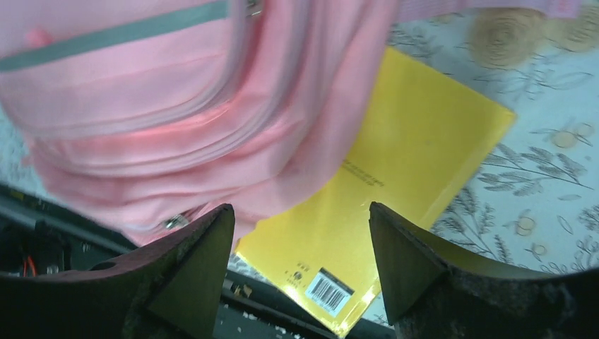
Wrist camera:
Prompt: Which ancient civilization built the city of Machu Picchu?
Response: Machu Picchu was built by the Inca, in the 15th century.

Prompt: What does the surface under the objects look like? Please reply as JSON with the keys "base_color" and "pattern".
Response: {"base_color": "white", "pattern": "leafy sprigs and flowers"}

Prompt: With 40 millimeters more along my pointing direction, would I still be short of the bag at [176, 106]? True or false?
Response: True

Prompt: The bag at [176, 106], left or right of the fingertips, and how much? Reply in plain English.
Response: 73 millimeters left, more or less.

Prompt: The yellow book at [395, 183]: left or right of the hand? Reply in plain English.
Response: I'd say right.

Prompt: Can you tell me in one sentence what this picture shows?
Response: A gripper's two dark fingers reach in near a pink fabric item with zips, which partly covers a yellow book-like object with a barcode on a botanical-print surface.

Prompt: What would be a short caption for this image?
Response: Pink fabric bag over a yellow book

